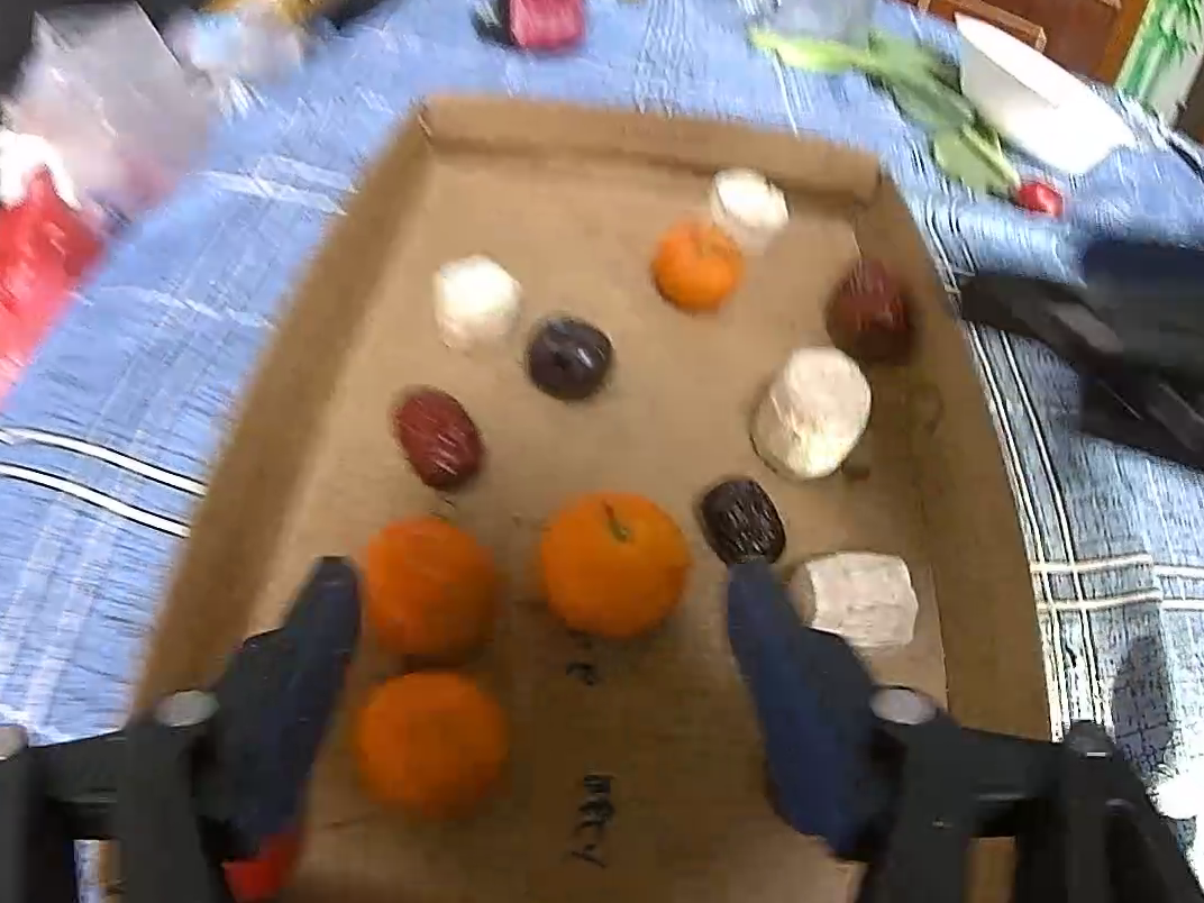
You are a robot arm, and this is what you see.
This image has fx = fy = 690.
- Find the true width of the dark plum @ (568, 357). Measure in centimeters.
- 2.6cm
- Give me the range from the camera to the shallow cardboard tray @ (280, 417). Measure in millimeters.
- 184mm
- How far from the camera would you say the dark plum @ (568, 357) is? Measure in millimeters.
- 201mm
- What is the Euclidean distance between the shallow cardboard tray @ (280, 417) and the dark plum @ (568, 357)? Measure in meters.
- 0.085m
